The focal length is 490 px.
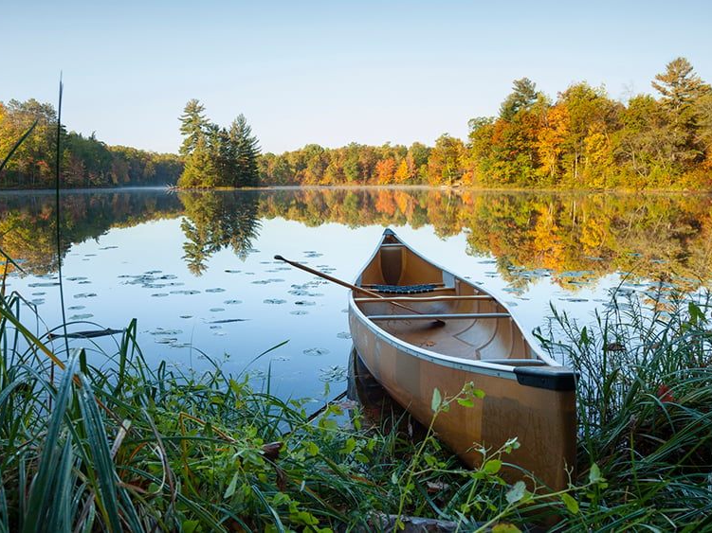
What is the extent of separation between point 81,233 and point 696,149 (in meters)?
34.2

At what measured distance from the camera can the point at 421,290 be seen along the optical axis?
4.57m

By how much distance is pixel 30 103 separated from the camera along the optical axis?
41883 mm

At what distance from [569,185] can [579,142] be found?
3324mm

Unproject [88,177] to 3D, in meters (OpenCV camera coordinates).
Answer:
(-28.88, -9.63, 52.44)

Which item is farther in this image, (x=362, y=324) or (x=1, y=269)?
(x=1, y=269)

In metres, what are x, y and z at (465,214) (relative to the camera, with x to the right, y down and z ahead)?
(4.34, -2.07, 19.43)

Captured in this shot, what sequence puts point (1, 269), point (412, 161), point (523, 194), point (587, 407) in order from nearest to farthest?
point (587, 407) < point (1, 269) < point (523, 194) < point (412, 161)

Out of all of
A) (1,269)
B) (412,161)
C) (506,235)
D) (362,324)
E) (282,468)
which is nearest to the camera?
(282,468)

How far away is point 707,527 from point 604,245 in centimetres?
989

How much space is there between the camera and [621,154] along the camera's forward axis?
109 feet

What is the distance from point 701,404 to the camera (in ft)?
6.67

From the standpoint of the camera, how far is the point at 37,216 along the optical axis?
16267 millimetres

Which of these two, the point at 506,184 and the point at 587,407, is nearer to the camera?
the point at 587,407

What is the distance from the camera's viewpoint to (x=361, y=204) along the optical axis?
27816 millimetres

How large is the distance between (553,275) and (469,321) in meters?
3.90

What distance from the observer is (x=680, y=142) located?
29.5 m

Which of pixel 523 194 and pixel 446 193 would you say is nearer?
pixel 523 194

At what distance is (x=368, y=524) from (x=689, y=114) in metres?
36.5

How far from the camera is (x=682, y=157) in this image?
29.5 metres

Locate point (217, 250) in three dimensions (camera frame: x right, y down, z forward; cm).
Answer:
(-282, -33, 992)

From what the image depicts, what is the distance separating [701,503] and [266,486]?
1354 mm

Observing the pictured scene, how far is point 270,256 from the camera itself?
31.2ft
